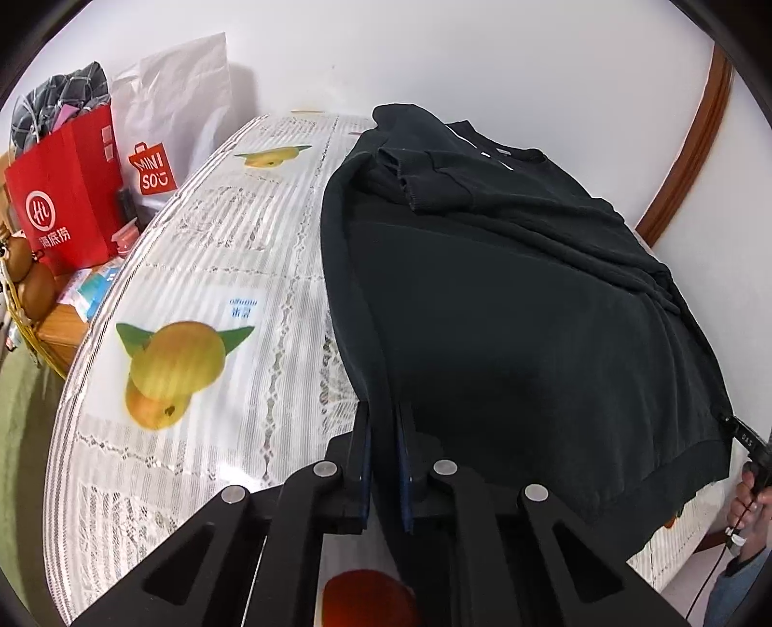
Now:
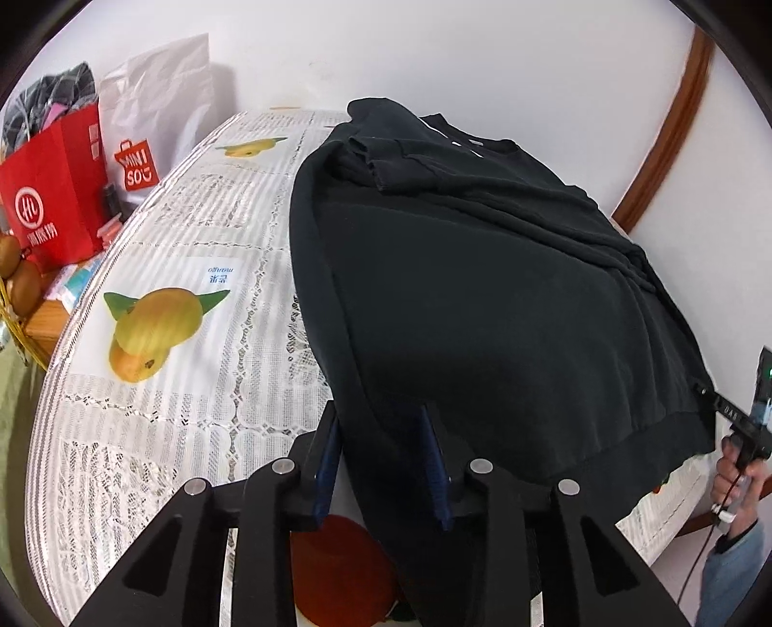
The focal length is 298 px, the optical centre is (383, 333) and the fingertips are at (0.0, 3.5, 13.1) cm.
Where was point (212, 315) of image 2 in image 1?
[235, 357]
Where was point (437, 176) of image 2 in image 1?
[470, 194]
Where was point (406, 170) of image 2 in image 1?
[438, 186]
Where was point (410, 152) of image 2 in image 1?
[441, 166]
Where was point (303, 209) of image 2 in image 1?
[333, 230]
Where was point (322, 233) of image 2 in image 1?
[352, 255]
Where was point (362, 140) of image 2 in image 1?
[392, 152]
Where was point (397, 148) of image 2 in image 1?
[428, 161]
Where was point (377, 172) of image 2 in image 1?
[409, 189]
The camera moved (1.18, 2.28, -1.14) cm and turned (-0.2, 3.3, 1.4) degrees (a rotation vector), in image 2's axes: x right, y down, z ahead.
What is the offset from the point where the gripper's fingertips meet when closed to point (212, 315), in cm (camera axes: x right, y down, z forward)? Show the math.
Match in image 1: (235, 357)
Lens distortion: too large to triangulate
Estimated depth ≈ 14.1 cm
Right of the camera ≈ -9.2 cm
Down from the camera ≈ -1.0 cm
From the fingertips = (right, down, depth) - fingertips = (-9.2, -1.0, 14.1) - (0.0, 3.5, 13.1) = (-9.2, -4.5, 1.0) cm
Between the fingers? no
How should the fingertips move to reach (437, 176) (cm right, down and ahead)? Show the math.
Match in image 1: (470, 194)
Lens distortion: too large to triangulate
Estimated depth ≈ 24.2 cm
Right of the camera ≈ 5.0 cm
Down from the camera ≈ -14.3 cm
From the fingertips = (right, down, depth) - fingertips = (5.0, -14.3, 24.2) - (0.0, 3.5, 13.1) = (5.0, -17.8, 11.1) cm
Between the fingers? no
